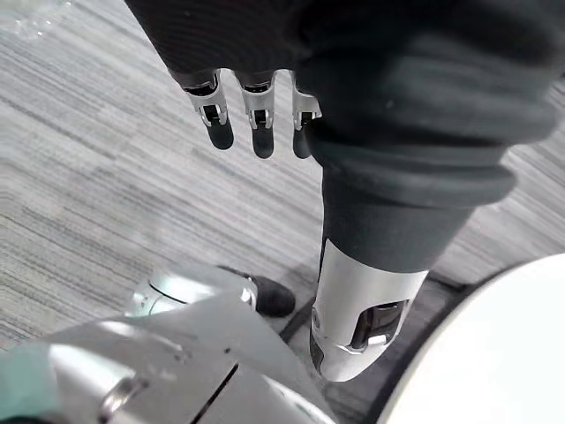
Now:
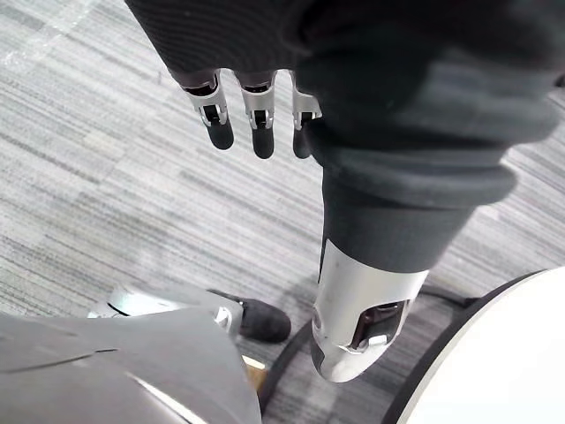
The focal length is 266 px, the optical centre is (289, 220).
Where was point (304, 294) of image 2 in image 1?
[308, 273]
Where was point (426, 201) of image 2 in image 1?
on the gripper
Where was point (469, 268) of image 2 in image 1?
[466, 255]
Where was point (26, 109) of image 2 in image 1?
[40, 81]
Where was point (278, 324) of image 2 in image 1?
[283, 300]
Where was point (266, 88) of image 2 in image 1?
on the gripper
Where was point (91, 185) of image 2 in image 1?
[106, 160]
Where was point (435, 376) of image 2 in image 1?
[430, 348]
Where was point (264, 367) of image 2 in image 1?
hidden
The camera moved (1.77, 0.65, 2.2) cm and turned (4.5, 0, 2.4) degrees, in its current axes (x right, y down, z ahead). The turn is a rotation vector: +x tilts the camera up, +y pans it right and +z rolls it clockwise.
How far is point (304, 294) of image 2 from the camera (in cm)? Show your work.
Same point in image 1: (308, 273)
Lens distortion: small
With the camera's turn undone = (308, 273) rotated by (-4.5, 0, -2.4) degrees = (311, 294)
Shift in x = 311 - 304 = 7 px, too small to triangulate
Depth by eye ≈ 56.6 cm
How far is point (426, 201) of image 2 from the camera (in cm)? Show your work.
Same point in image 1: it moves with the camera, so can't triangulate
Depth by eye ≈ 5.8 cm
